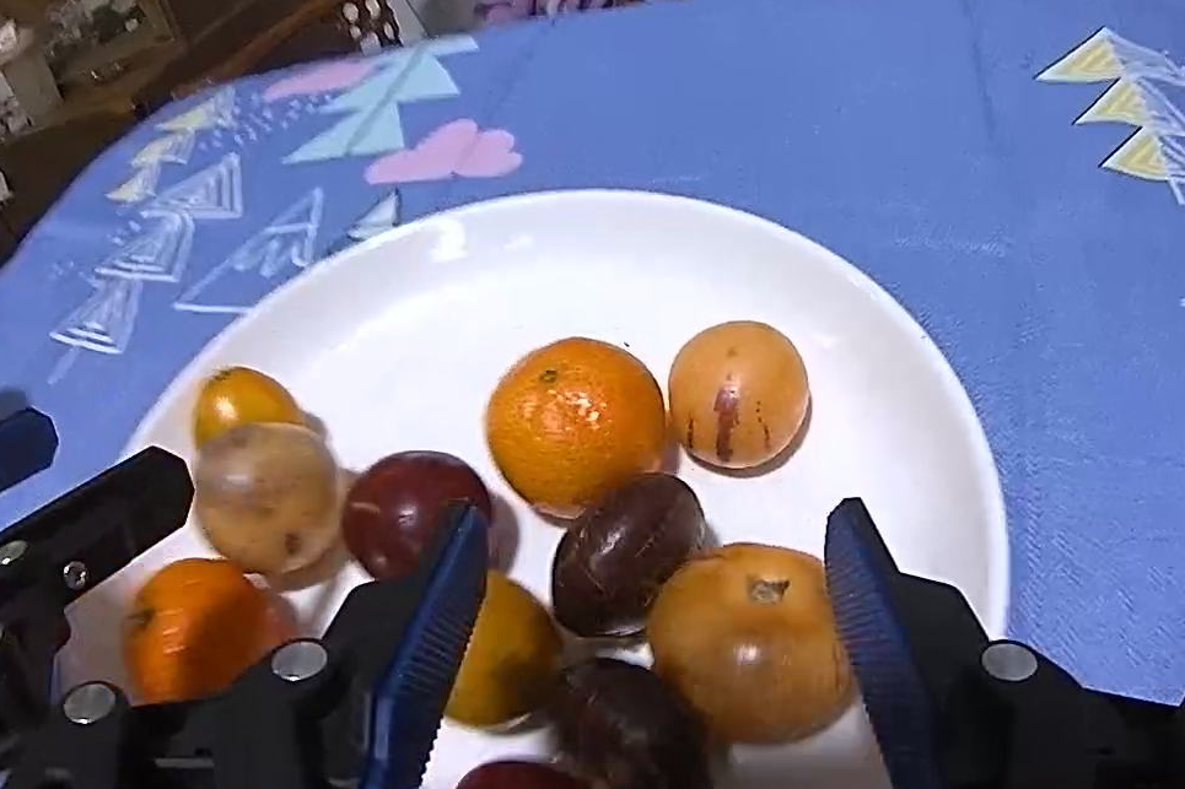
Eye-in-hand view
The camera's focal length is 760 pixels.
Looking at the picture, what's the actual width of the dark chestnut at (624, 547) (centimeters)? 2.3cm
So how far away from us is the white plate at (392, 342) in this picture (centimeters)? Roughly 25.7cm.
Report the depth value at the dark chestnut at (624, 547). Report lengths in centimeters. Its depth is about 15.4cm.
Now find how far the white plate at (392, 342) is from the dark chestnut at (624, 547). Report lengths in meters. 0.141m
